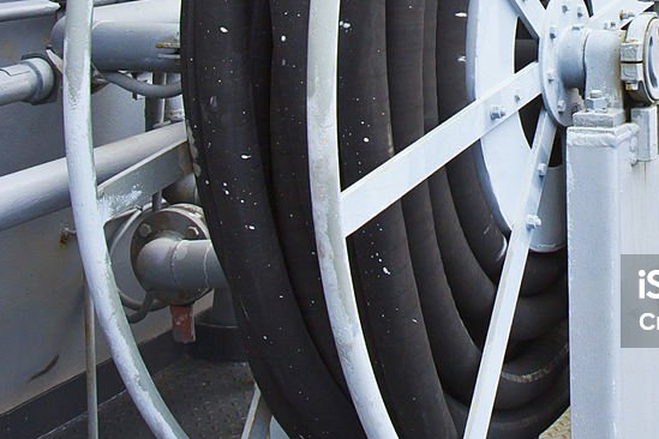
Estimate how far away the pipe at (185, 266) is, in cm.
304.5
